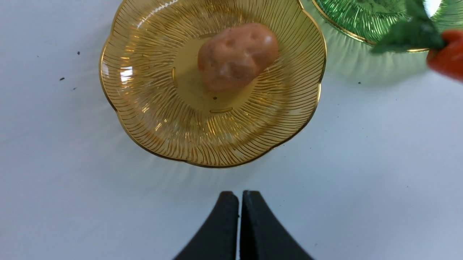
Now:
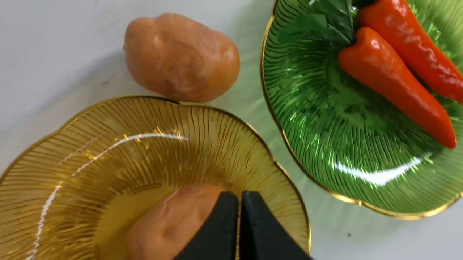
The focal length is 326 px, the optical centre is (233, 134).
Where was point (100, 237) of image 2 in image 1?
[176, 64]
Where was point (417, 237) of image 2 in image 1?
[418, 91]
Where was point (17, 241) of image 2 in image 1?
[125, 48]
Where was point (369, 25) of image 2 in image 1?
out of view
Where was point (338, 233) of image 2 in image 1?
[351, 79]
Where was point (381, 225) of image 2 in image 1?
[386, 78]
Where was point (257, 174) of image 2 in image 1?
[289, 23]
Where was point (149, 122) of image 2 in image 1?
out of view
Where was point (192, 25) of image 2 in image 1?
out of view
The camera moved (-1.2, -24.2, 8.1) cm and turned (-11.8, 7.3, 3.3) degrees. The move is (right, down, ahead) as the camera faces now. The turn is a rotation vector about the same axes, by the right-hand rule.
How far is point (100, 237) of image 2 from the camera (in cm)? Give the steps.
Match in image 1: (176, 64)
Lens distortion: small
With the camera's turn undone = (176, 64) rotated by (11.8, -7.3, -3.3) degrees = (120, -9)
Disparity in y = -9 - 237 = -246 px
Pixels from centre = -9 - 134 = -143 px
Depth = (focal length * move down - pixels from centre * move ahead) / disparity = (326 * (-24.2) - (-143) * 8.1) / (-246) = (-7889.2 - (-1158.3)) / (-246) = -6730.9 / (-246) = 27.4 cm
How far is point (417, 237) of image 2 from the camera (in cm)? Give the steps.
Match in image 1: (418, 91)
Lens distortion: small
With the camera's turn undone = (418, 91) rotated by (11.8, -7.3, -3.3) degrees = (370, 15)
Disparity in y = 15 - 237 = -222 px
Pixels from centre = 15 - 134 = -119 px
Depth = (focal length * move down - pixels from centre * move ahead) / disparity = (326 * (-24.2) - (-119) * 8.1) / (-222) = (-7889.2 - (-963.9)) / (-222) = -6925.3 / (-222) = 31.2 cm
